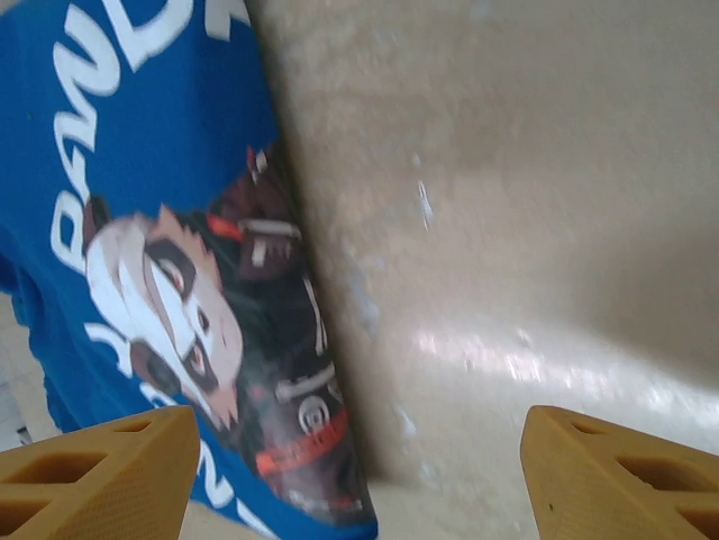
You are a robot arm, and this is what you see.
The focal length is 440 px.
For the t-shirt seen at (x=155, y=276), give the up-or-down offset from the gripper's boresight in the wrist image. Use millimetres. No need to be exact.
5 mm up
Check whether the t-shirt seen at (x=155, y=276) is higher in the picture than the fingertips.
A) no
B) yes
B)
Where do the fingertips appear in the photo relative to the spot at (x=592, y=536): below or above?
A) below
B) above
B)
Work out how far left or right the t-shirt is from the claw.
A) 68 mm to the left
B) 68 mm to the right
A)
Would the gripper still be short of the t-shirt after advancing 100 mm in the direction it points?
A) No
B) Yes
A)
